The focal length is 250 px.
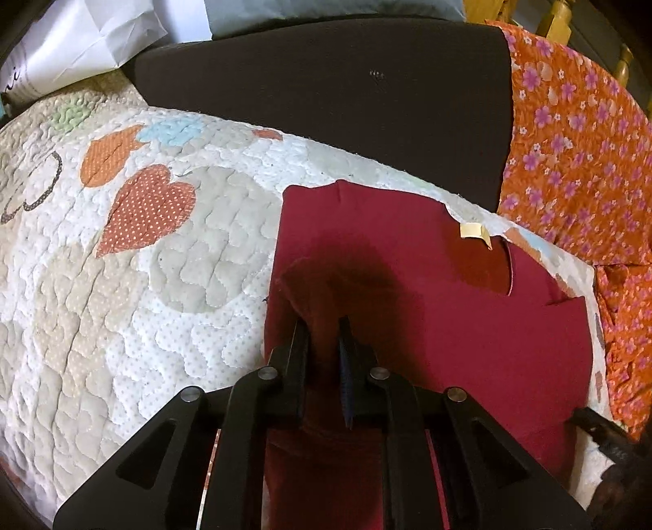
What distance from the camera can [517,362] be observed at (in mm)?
159

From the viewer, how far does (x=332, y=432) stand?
0.333 ft

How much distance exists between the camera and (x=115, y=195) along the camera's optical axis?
15.9cm

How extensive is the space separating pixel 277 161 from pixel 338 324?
0.588 ft

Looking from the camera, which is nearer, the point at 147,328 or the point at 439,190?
the point at 147,328

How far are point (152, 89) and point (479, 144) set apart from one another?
1.640 ft

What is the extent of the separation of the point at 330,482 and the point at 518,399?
0.538 feet

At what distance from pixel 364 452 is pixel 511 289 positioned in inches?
8.42

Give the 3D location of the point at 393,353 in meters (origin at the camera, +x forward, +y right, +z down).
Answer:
(0.136, 0.041, 0.050)

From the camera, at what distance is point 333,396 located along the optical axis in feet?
0.35

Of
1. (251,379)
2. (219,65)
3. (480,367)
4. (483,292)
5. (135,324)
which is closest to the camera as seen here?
(251,379)

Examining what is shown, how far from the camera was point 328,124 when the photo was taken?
0.29 meters

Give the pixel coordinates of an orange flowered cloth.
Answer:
(578, 155)

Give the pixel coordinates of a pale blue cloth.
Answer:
(326, 12)

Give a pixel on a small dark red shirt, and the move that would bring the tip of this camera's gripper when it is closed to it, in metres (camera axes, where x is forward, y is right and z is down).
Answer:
[448, 310], offset (0.038, 0.093, -0.003)

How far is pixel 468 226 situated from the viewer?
9.08 inches

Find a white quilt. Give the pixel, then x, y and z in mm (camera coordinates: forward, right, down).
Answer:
[134,293], at (134, -126, 18)

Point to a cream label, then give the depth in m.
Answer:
[474, 231], 0.226 m

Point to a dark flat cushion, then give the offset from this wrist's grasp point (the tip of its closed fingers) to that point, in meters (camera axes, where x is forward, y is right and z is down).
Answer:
[326,89], offset (0.124, 0.005, -0.255)

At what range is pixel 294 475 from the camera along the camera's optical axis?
0.307ft

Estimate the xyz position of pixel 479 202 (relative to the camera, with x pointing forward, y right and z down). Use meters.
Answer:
(0.329, 0.245, -0.101)

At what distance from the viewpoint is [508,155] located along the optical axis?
0.26 meters

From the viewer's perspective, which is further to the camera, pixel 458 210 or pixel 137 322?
pixel 458 210
